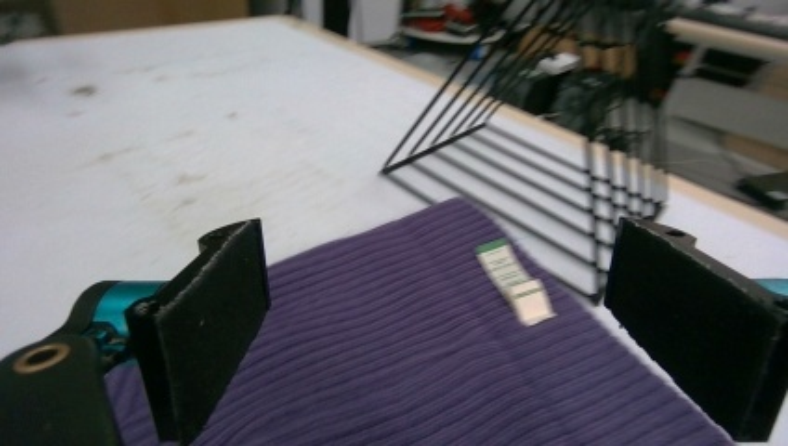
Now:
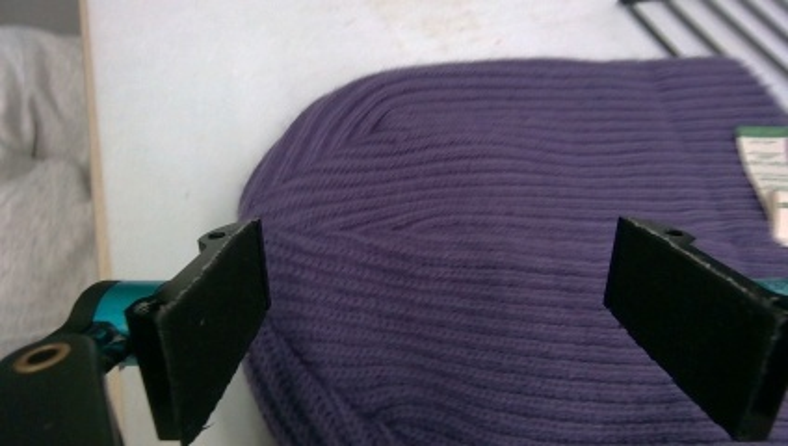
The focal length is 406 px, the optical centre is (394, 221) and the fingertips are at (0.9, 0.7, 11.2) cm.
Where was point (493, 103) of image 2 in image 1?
[285, 298]
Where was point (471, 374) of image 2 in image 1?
out of view
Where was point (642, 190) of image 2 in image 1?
[421, 323]
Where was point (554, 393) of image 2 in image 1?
out of view
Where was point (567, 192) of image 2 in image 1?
[363, 349]
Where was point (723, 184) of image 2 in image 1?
[478, 294]
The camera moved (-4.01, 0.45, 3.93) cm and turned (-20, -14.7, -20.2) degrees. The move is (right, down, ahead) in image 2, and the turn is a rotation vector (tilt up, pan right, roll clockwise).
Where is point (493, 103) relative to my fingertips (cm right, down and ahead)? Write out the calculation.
In image 1: (285, 298)
Lens distortion: small
With the camera's turn undone = (285, 298) rotated by (20, 14.7, 20.2) degrees = (396, 134)
Disparity in x = 396 − 493 = -97 px
Pixels from centre = 396 − 394 = 2 px
Depth = (focal length × move right − pixels from centre × move ahead) / disparity = (406 × (-4.01) − 2 × 3.93) / (-97) = (-1628.06 − 7.86) / (-97) = -1635.92 / (-97) = 16.9 cm
Right of the camera = (x − centre x) × depth / focal length = (493 − 394) × 16.9 / 406 = 4.1 cm
Down from the camera = (y − centre y) × depth / focal length = (103 − 221) × 16.9 / 406 = -4.9 cm
Offset = (right, down, depth) − fingertips = (4.1, -4.9, 16.9) − (0.9, 0.7, 11.2) = (3.2, -5.6, 5.7) cm
Between the fingers? no
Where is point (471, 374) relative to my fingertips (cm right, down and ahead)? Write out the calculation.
In image 1: out of view, so can't triangulate
Depth ≈ 12.3 cm
Right of the camera = (x − centre x) × depth / focal length = (471 − 394) × 12.3 / 406 = 2.3 cm
Down from the camera = (y − centre y) × depth / focal length = (374 − 221) × 12.3 / 406 = 4.6 cm
Offset = (right, down, depth) − fingertips = (2.3, 4.6, 12.3) − (0.9, 0.7, 11.2) = (1.4, 3.9, 1.1) cm
Between the fingers? no
